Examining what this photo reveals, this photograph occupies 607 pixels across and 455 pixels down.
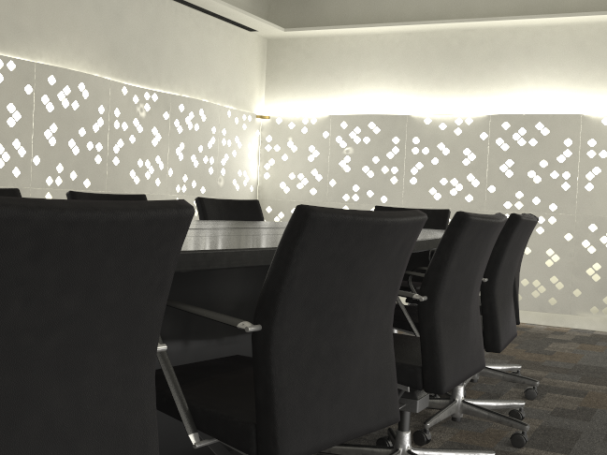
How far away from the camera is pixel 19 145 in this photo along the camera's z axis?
170 inches

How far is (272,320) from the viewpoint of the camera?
1.41 metres

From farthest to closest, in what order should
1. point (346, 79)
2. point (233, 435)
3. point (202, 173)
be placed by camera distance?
point (346, 79), point (202, 173), point (233, 435)

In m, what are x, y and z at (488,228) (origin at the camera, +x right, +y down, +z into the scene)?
(0.47, 0.00, 2.09)

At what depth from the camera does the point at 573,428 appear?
2954mm

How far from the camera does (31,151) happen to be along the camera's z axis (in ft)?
14.1

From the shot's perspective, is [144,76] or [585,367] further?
[144,76]

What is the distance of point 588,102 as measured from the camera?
548cm

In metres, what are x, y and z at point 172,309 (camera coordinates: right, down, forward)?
(-0.31, 0.20, 1.99)

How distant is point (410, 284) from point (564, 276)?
10.00 feet

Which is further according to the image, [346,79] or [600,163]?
[346,79]

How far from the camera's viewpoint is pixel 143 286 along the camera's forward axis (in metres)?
1.09

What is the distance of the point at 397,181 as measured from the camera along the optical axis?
5.94 m

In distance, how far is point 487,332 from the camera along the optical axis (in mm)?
2640

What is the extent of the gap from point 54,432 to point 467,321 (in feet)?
4.49

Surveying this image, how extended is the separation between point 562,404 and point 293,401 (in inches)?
86.0

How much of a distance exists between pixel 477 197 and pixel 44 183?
2859 mm

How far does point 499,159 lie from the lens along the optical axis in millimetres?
5608

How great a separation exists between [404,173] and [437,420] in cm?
338

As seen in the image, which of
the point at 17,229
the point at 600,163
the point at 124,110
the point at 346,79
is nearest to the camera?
the point at 17,229

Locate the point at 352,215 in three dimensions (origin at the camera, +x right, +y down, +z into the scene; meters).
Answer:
(0.08, -0.02, 1.44)

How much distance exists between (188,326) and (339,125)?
4.24m

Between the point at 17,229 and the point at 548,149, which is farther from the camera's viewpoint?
the point at 548,149
